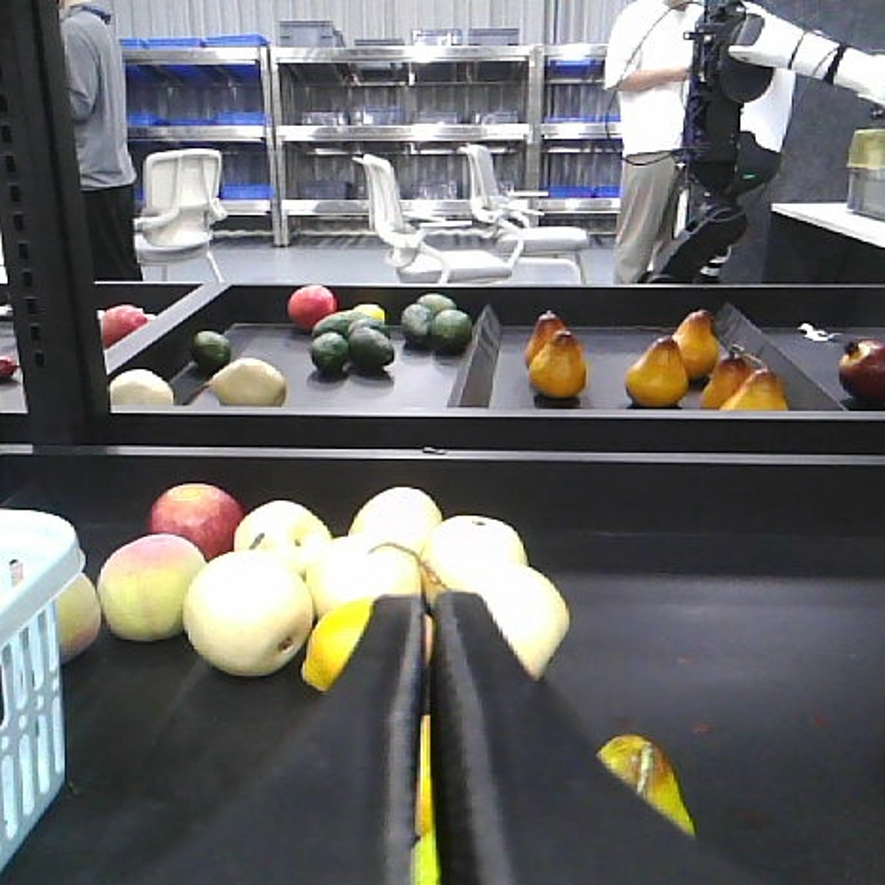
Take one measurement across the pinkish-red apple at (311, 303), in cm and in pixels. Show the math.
True span ≈ 8.3 cm
Edge pixels: (290, 318), (330, 290)
Span in pixels = √((330 - 290)² + (318 - 290)²) = 49 px
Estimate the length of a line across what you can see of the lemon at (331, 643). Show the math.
True span ≈ 5.6 cm
Edge pixels: (311, 684), (352, 602)
Span in pixels = √((352 - 311)² + (684 - 602)²) = 92 px
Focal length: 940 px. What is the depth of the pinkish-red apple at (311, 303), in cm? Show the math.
Distance = focal length · true span / span in pixels = 940 · 8.3 / 49 = 159.2 cm
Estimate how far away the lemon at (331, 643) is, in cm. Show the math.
Distance = focal length · true span / span in pixels = 940 · 5.6 / 92 = 57.2 cm
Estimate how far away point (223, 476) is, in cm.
86.3
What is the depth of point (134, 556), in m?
0.68
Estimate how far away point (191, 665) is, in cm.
65.9
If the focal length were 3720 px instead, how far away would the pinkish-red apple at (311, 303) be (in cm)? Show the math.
Distance = focal length · true span / span in pixels = 3720 · 8.3 / 49 = 630.1 cm
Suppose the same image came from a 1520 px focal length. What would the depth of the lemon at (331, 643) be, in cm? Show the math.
Distance = focal length · true span / span in pixels = 1520 · 5.6 / 92 = 92.5 cm
